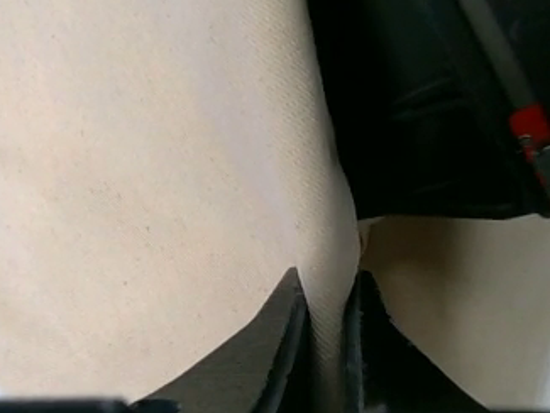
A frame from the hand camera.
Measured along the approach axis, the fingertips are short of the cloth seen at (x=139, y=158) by 87 mm.
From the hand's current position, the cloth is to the left.
